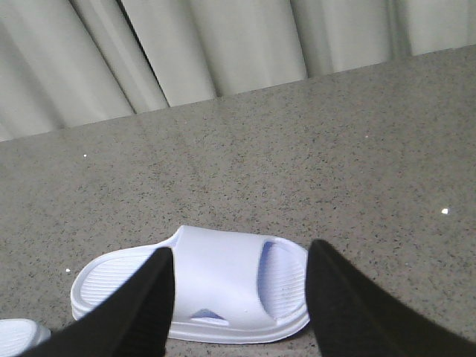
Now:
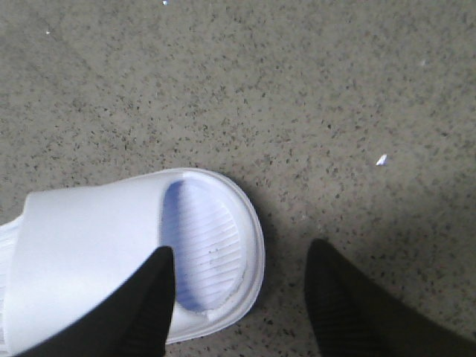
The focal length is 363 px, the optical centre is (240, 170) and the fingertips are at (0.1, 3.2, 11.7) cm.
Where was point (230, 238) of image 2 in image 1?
[299, 281]
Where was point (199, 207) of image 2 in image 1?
[281, 261]
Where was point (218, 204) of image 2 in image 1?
[294, 261]
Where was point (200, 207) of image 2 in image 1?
[281, 261]
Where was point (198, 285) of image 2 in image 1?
[273, 306]
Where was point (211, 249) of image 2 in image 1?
[284, 288]
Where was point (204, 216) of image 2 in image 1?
[283, 267]
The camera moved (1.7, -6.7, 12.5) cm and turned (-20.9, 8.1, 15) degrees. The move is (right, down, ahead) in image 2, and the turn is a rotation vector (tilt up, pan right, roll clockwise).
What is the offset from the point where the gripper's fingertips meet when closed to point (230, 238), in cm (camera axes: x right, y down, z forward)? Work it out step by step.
In image 1: (299, 281)
Lens distortion: small
Corrected for the turn = (299, 281) rotated by (20.9, -8.1, -15) degrees = (254, 135)
Disparity in y = 135 − 238 = -103 px
Pixels from centre = 135 − 170 = -35 px
Depth = (focal length × move down − pixels from centre × move ahead) / disparity = (363 × (-6.7) − (-35) × 12.5) / (-103) = (-2432.1 − (-437.5)) / (-103) = -1994.6 / (-103) = 19.4 cm
Right of the camera = (x − centre x) × depth / focal length = (230 − 240) × 19.4 / 363 = -0.5 cm
Down from the camera = (y − centre y) × depth / focal length = (238 − 170) × 19.4 / 363 = 3.6 cm
From the fingertips = (right, down, depth) − fingertips = (-0.5, 3.6, 19.4) − (0.1, 3.2, 11.7) = (-0.6, 0.4, 7.7) cm
Between the fingers? no
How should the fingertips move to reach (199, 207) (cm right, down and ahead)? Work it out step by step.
In image 1: (281, 261)
Lens distortion: small
Corrected for the turn = (281, 261) rotated by (20.9, -8.1, -15) degrees = (234, 121)
Disparity in y = 121 − 207 = -86 px
Pixels from centre = 121 − 170 = -49 px
Depth = (focal length × move down − pixels from centre × move ahead) / disparity = (363 × (-6.7) − (-49) × 12.5) / (-86) = (-2432.1 − (-612.5)) / (-86) = -1819.6 / (-86) = 21.2 cm
Right of the camera = (x − centre x) × depth / focal length = (199 − 240) × 21.2 / 363 = -2.4 cm
Down from the camera = (y − centre y) × depth / focal length = (207 − 170) × 21.2 / 363 = 2.2 cm
From the fingertips = (right, down, depth) − fingertips = (-2.4, 2.2, 21.2) − (0.1, 3.2, 11.7) = (-2.5, -1.0, 9.5) cm
Between the fingers? no
